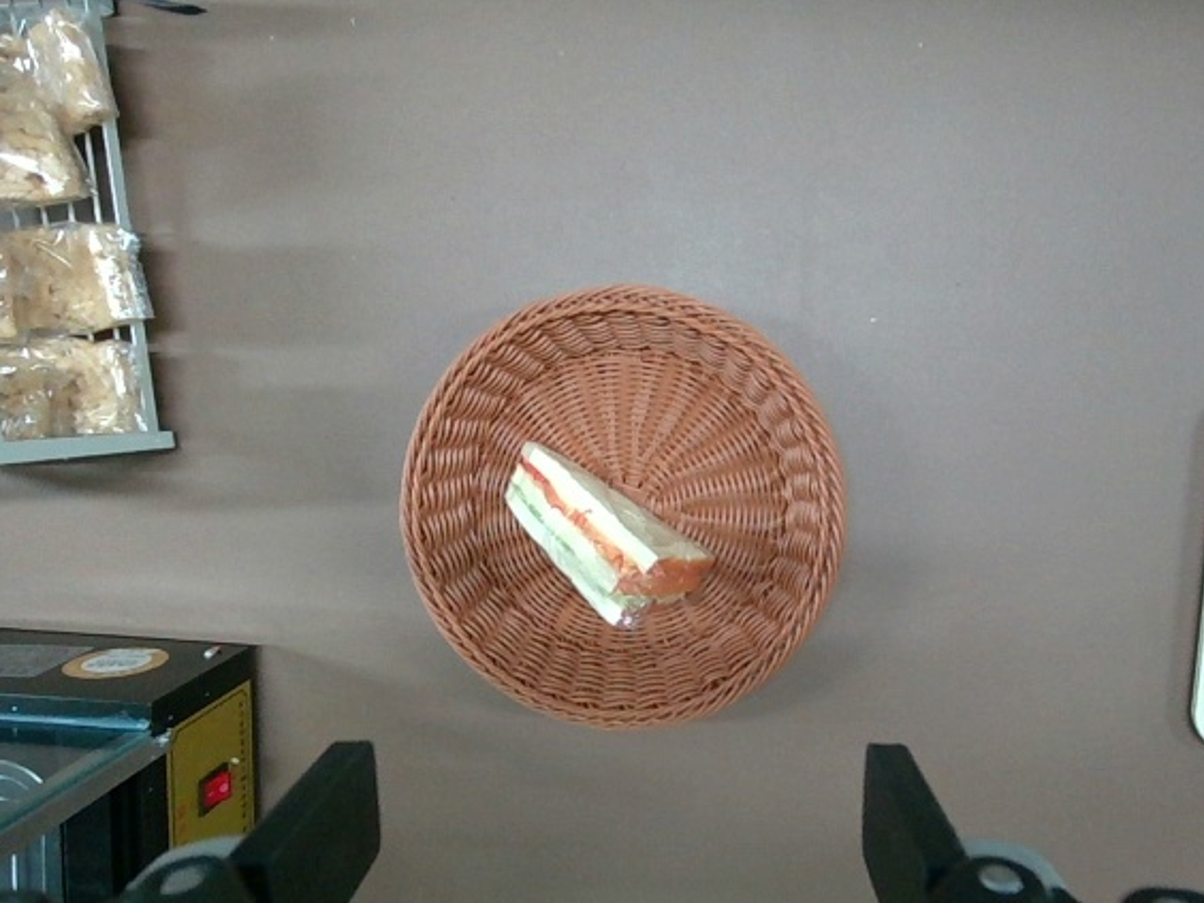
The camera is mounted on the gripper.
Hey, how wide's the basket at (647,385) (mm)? 290
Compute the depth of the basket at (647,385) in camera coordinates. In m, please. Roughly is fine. 0.57
